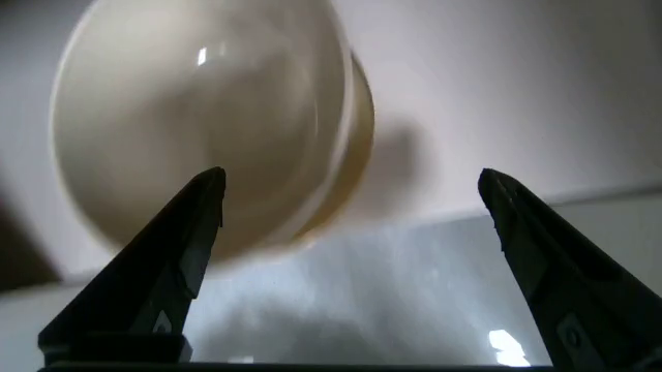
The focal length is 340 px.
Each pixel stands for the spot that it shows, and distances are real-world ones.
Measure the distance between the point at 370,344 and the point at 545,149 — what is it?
0.52 meters

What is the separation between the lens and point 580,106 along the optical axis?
0.596ft

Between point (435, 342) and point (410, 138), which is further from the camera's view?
point (435, 342)

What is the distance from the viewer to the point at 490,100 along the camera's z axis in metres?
0.19

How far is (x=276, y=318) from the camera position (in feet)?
2.11

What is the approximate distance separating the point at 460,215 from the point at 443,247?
42.5 centimetres

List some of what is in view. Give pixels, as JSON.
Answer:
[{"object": "cream bowl", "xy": [202, 134]}]

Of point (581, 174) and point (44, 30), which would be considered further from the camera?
point (44, 30)

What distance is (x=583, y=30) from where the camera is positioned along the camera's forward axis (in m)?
0.19

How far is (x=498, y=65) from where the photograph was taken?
19.5 centimetres

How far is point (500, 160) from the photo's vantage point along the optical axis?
18.9cm

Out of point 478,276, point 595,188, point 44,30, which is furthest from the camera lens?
point 478,276

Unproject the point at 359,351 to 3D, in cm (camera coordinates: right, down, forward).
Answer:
(5.4, 30.1, 60.6)

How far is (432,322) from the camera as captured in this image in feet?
1.91

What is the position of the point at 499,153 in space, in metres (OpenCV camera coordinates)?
(0.095, -0.018, 0.189)

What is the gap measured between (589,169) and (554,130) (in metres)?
0.03

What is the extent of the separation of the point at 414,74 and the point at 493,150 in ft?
0.21

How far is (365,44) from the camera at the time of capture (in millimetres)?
216
